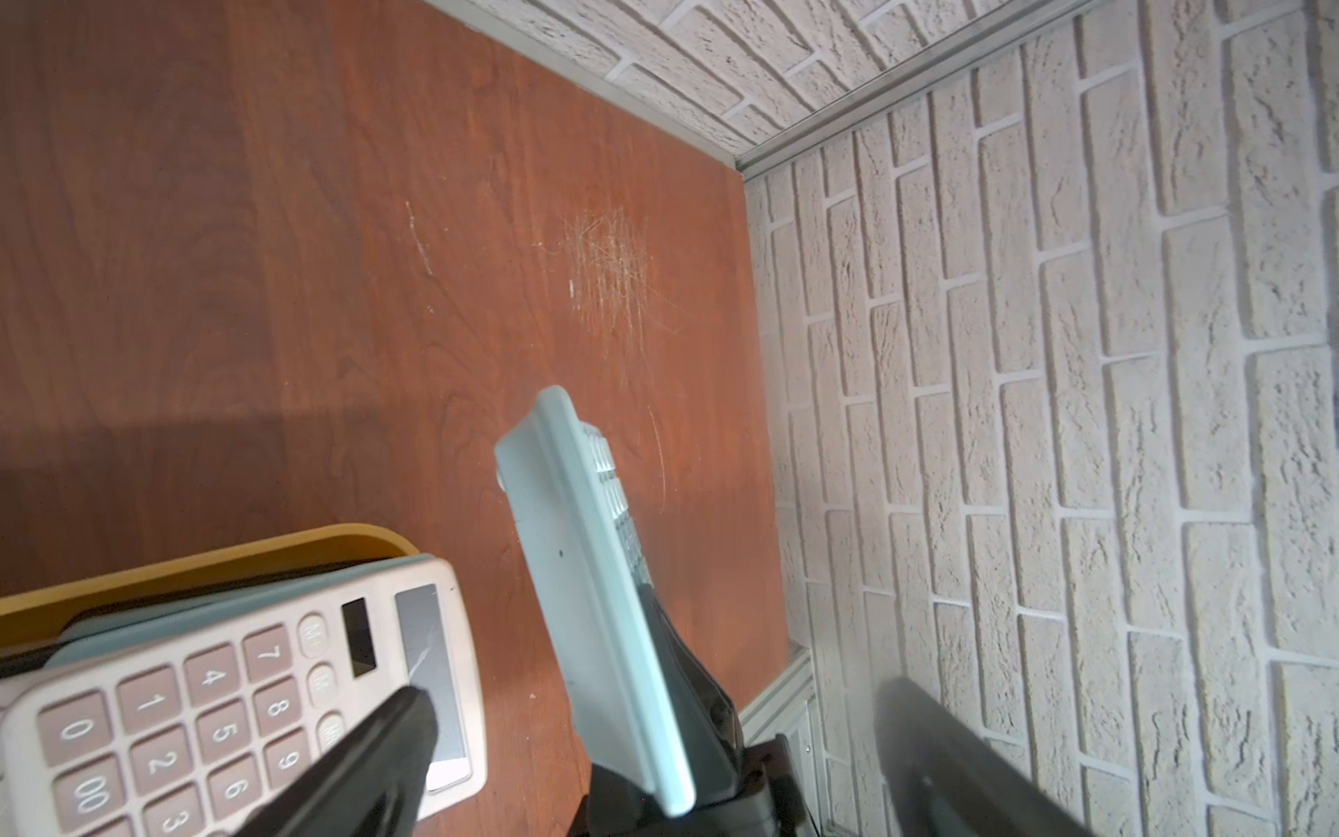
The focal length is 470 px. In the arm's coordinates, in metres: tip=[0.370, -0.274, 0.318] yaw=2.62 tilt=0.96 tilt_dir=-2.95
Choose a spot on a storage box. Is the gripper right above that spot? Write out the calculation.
Storage box: at (180, 572)
Where the gripper would land: (357, 571)
Gap right in the image: about -0.061 m
Gap up in the image: about 0.003 m
Image right, in the arm's axes = (cos(yaw), sin(yaw)) = (cos(2.62), sin(2.62)) = (-0.867, 0.498)
Image up, in the arm's axes = (-sin(yaw), cos(yaw)) = (-0.498, -0.867)
Move = gap right * image right + gap up * image up = -0.061 * (-0.867, 0.498) + 0.003 * (-0.498, -0.867) = (0.051, -0.033) m
Goal = tip + move = (0.370, -0.274) + (0.051, -0.033) = (0.421, -0.307) m
Distance to move = sqrt(0.051^2 + (-0.033)^2) = 0.061 m
Lined up (within 0.02 m)? 0.061 >= 0.02, so no
